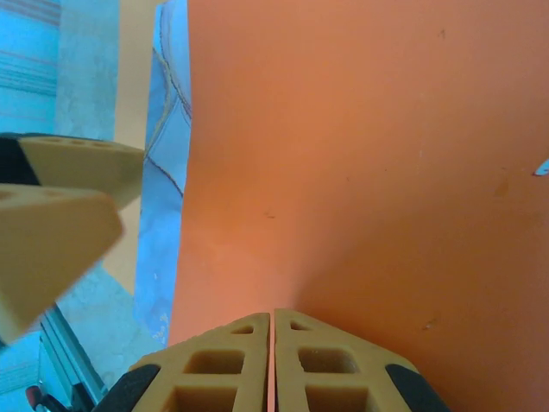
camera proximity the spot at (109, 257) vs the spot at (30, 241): the spot at (30, 241)
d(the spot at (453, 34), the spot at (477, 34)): 4 millimetres
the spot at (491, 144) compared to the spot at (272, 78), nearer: the spot at (491, 144)
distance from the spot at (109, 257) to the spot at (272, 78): 328 millimetres
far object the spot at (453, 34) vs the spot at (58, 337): the spot at (58, 337)
